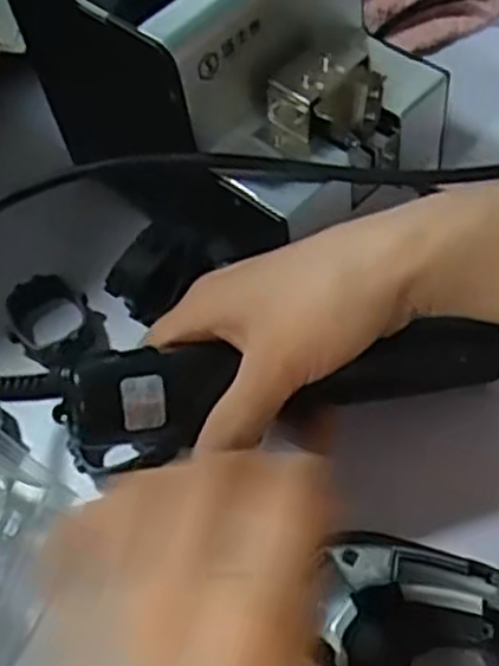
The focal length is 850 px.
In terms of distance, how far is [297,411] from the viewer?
1.220 ft

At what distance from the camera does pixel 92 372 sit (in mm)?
343

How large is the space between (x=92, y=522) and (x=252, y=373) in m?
0.124

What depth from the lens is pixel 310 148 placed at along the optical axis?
0.404 metres

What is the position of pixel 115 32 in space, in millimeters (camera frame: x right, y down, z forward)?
(-58, -129, 368)

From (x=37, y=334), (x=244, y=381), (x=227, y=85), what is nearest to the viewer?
(x=244, y=381)

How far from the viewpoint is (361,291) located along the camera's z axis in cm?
32.4

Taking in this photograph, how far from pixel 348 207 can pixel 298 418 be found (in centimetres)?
11.2

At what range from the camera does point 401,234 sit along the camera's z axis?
0.329 meters

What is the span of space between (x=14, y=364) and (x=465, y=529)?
24.5 centimetres

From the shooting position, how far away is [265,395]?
0.333 m

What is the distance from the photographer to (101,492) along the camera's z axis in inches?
15.85

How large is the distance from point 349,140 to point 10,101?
253mm

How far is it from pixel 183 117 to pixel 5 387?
138 millimetres

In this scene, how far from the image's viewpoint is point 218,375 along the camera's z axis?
349mm

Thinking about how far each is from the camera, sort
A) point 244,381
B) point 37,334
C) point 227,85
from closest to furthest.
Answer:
point 244,381
point 227,85
point 37,334

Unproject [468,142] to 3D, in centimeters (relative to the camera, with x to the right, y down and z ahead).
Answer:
(13.2, -11.4, 50.1)

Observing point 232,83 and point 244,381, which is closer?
point 244,381

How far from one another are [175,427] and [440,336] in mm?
125

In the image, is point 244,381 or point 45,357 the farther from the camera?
point 45,357

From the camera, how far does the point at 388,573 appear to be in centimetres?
33.2

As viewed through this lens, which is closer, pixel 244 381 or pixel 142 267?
pixel 244 381

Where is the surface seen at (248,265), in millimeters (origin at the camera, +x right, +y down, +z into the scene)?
(0, -28, 356)
